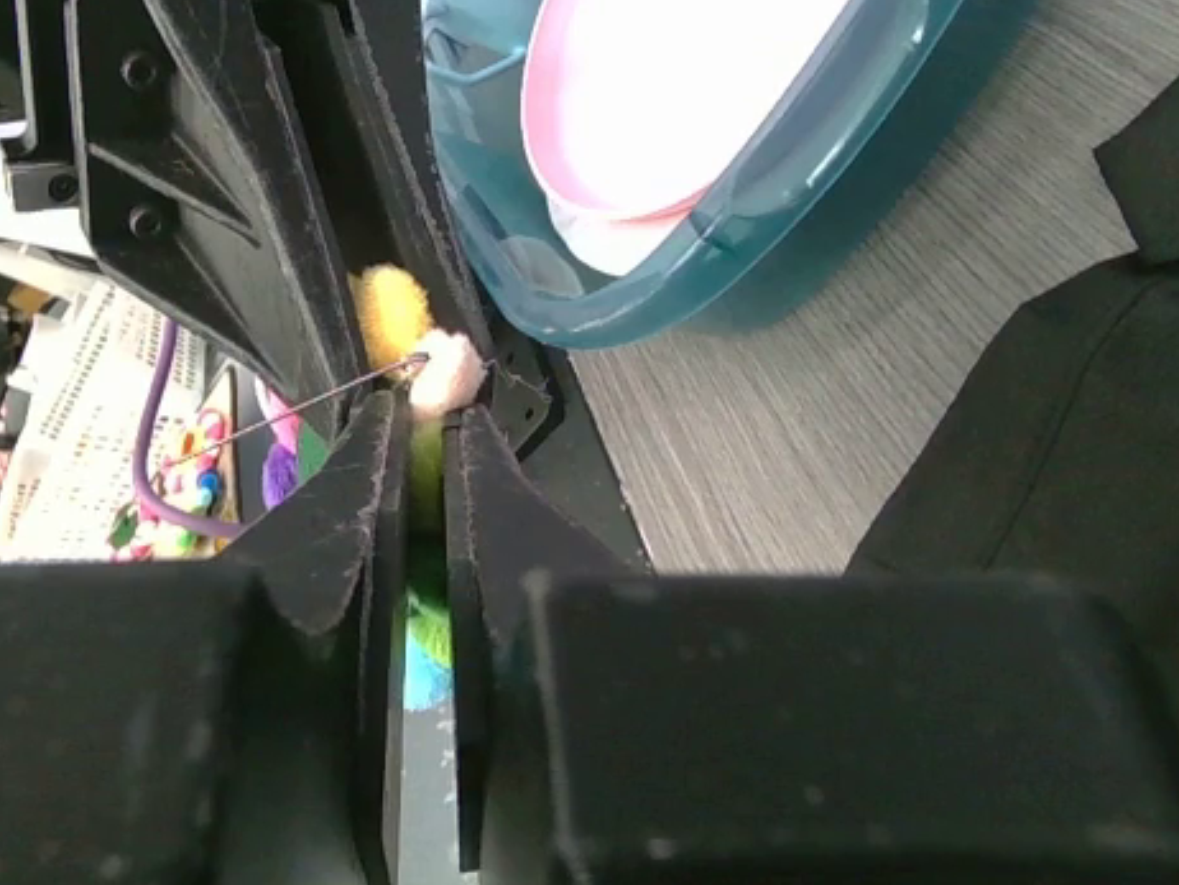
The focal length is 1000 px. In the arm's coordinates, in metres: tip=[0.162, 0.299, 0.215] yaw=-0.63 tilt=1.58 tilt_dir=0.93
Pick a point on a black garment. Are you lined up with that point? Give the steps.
Black garment: pixel (1096, 455)
Spot straight below the gripper: (1103, 697)
Error right in the image ≈ 0.026 m
Error up in the image ≈ 0.051 m
Image right, in the arm's axes = (cos(yaw), sin(yaw)) = (cos(-0.63), sin(-0.63)) = (0.808, -0.589)
Image up, in the arm's axes = (-sin(yaw), cos(yaw)) = (0.589, 0.808)
Move = error right × image right + error up × image up = 0.026 × (0.808, -0.589) + 0.051 × (0.589, 0.808) = (0.051, 0.026) m
New position = tip + move = (0.162, 0.299) + (0.051, 0.026) = (0.213, 0.325) m
Distance to move = √(0.051² + 0.026²) = 0.057 m
Lined up (within 0.02 m)? 0.057 ≥ 0.02, so no
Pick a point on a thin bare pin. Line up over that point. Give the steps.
Thin bare pin: pixel (422, 358)
Spot straight below the gripper: (1103, 697)
Error right in the image ≈ 0.003 m
Error up in the image ≈ 0.007 m
Image right, in the arm's axes = (cos(yaw), sin(yaw)) = (cos(-0.63), sin(-0.63)) = (0.808, -0.589)
Image up, in the arm's axes = (-sin(yaw), cos(yaw)) = (0.589, 0.808)
Move = error right × image right + error up × image up = 0.003 × (0.808, -0.589) + 0.007 × (0.589, 0.808) = (0.007, 0.004) m
New position = tip + move = (0.162, 0.299) + (0.007, 0.004) = (0.169, 0.303) m
Distance to move = √(0.007² + 0.004²) = 0.008 m
Already lined up (within 0.02 m)? 0.008 < 0.02, so yes
